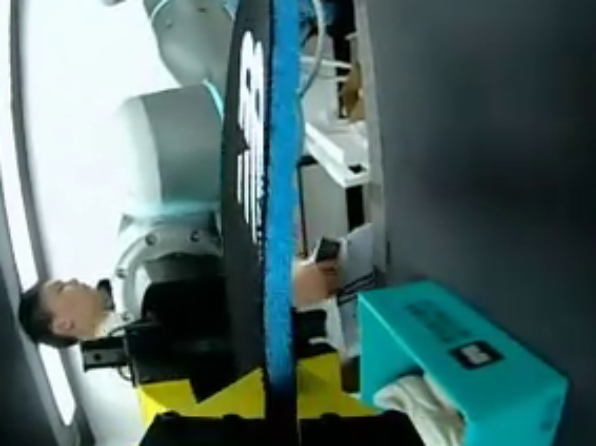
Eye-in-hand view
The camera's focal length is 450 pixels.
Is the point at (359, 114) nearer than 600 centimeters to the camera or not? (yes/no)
Yes.
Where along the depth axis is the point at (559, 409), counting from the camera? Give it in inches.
16.7
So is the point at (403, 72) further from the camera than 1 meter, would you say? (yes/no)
No.
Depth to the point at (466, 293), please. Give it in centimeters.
65.0
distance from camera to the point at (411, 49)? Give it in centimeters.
70.6
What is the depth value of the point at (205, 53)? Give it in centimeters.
41.2
